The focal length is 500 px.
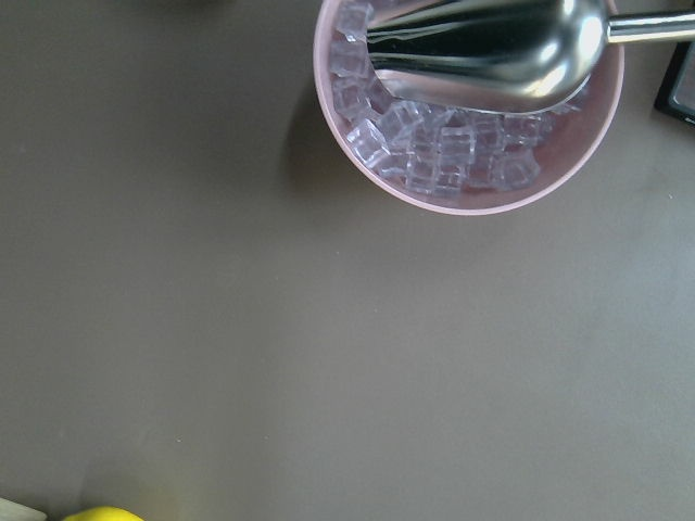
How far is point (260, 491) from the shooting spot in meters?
0.42

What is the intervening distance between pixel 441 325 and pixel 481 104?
182 millimetres

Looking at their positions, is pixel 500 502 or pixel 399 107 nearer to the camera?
pixel 399 107

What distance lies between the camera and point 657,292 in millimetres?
435

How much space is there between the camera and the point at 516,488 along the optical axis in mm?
435

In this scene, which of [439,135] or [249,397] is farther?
[249,397]

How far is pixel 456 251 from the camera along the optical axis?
0.42 m

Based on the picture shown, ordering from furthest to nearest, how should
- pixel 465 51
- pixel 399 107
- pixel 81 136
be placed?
1. pixel 81 136
2. pixel 399 107
3. pixel 465 51

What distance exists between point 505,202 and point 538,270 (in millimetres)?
119

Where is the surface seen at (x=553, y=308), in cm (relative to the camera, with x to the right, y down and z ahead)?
(17.5, 4.3, 43.0)

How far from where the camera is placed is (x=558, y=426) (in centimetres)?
43.5

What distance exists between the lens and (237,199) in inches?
16.18

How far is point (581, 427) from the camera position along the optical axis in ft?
1.43

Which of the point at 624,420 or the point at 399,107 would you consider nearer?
the point at 399,107

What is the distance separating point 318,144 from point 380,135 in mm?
75

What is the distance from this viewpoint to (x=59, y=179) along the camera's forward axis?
402 mm

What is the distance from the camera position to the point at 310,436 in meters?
0.42

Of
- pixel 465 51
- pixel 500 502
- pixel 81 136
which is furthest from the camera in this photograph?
pixel 500 502

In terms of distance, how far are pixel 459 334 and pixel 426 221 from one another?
0.328 ft

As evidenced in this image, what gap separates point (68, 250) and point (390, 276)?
26.2 centimetres

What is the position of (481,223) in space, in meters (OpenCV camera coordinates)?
(0.112, -0.030, 0.424)

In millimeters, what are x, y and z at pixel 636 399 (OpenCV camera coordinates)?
(252, 123, 438)

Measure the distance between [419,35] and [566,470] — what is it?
0.38 metres
